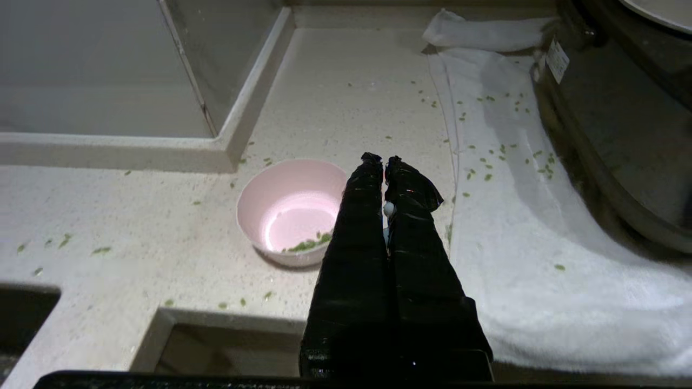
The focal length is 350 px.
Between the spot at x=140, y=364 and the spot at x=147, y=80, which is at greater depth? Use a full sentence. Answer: Comparing the spot at x=147, y=80 and the spot at x=140, y=364, the more distant object is the spot at x=147, y=80.
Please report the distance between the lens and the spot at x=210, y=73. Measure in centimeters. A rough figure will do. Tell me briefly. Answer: The spot at x=210, y=73 is at a depth of 40 centimetres.
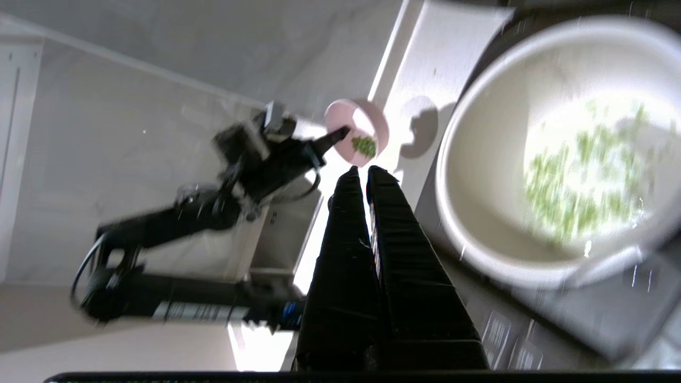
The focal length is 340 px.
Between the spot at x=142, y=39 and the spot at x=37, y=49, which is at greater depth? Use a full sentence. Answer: Comparing the spot at x=37, y=49 and the spot at x=142, y=39, the more distant object is the spot at x=37, y=49.
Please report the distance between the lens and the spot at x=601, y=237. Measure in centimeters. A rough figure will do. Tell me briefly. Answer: The spot at x=601, y=237 is at a depth of 36 centimetres.
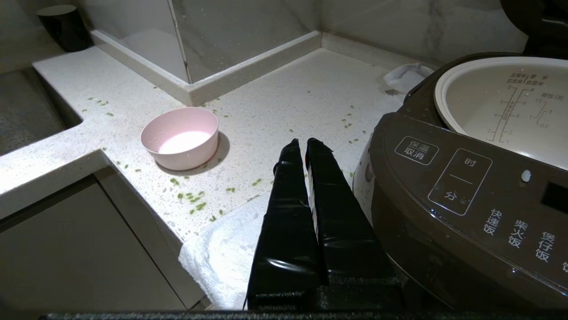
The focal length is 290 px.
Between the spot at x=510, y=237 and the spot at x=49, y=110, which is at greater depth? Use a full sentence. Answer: Comparing the spot at x=49, y=110 and the spot at x=510, y=237, the more distant object is the spot at x=49, y=110.
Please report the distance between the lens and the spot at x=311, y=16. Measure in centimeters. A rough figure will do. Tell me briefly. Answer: The spot at x=311, y=16 is at a depth of 74 centimetres.
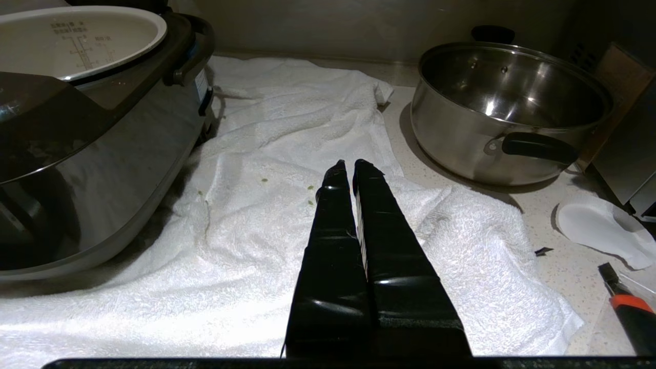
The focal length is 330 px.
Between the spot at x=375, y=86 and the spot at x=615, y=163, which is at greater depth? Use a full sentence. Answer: Comparing the spot at x=615, y=163 and the spot at x=375, y=86, the more distant object is the spot at x=375, y=86.
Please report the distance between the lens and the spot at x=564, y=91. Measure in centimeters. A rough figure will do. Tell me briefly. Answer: The spot at x=564, y=91 is at a depth of 51 centimetres.
